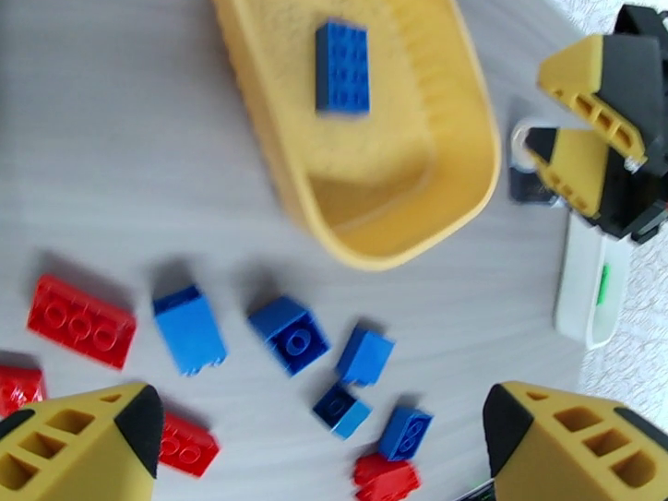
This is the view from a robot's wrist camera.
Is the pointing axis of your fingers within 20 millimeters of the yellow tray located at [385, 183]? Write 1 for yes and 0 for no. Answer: 0
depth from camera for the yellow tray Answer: Around 286 millimeters.
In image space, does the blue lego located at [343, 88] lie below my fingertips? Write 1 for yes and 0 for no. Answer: 0.
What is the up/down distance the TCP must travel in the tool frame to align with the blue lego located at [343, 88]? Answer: The blue lego located at [343, 88] is 54 millimeters up.
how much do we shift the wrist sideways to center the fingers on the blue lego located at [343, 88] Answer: Looks like 20 millimeters right.
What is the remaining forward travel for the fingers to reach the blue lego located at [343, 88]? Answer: 198 millimeters from the fingertips.
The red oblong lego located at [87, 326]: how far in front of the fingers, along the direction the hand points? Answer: Still 80 millimeters.
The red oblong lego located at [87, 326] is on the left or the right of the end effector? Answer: From what I can see, left.
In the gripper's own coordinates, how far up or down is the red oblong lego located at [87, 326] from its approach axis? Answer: For the arm to point straight at the red oblong lego located at [87, 326], its up/down shift in the end effector's frame is 48 millimeters down.
